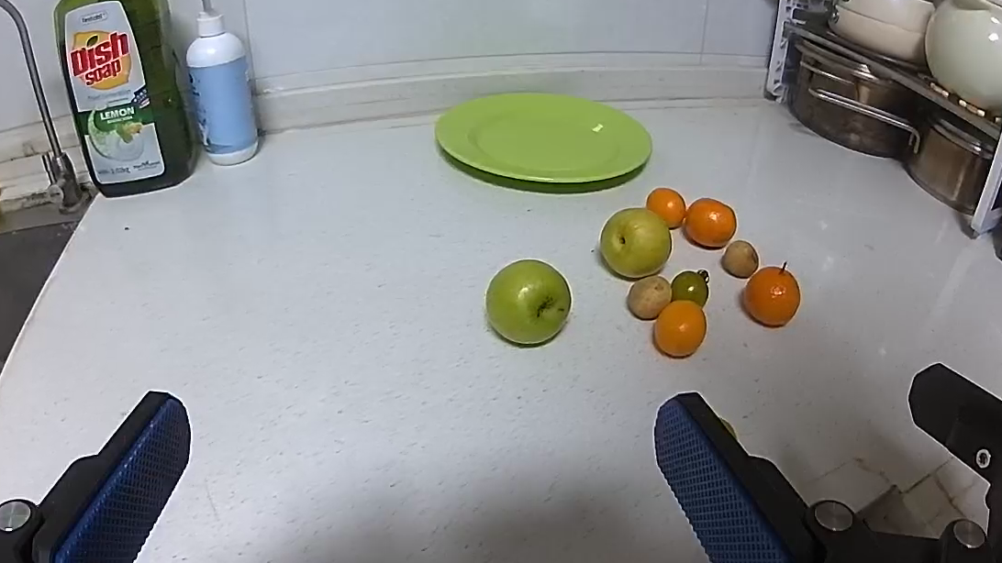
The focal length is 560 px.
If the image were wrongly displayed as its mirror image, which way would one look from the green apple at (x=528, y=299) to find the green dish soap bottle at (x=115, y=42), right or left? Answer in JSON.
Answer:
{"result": "right"}
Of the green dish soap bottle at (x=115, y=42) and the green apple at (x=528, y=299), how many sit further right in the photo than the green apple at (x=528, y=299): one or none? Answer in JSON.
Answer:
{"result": "none"}
